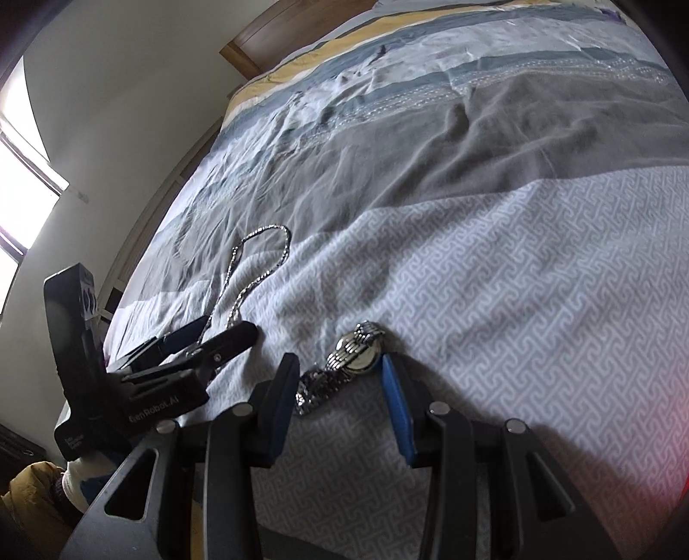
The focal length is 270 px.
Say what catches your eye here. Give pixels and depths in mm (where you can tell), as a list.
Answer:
- silver metal watch (344, 362): 113 mm
- window (17, 181)

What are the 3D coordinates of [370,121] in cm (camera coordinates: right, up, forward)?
(3.1, 17.3, 23.1)

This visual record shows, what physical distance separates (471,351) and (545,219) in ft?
0.231

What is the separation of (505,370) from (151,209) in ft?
5.469

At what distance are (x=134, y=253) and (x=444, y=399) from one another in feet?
5.088

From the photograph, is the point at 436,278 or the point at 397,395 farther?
the point at 436,278

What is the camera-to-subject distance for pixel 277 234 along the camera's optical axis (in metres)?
0.208

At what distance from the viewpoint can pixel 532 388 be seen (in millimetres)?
69

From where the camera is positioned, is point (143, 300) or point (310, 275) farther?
point (143, 300)

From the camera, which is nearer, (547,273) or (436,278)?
(547,273)

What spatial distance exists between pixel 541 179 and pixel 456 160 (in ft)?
0.182

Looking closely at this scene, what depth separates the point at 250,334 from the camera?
159 mm

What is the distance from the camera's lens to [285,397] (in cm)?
8.6

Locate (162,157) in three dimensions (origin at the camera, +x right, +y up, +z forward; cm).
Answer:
(-110.9, 82.3, 122.2)

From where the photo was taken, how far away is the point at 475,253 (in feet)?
0.348

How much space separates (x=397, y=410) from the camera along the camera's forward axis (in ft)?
0.260

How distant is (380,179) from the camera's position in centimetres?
16.7

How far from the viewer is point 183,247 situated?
0.370 meters
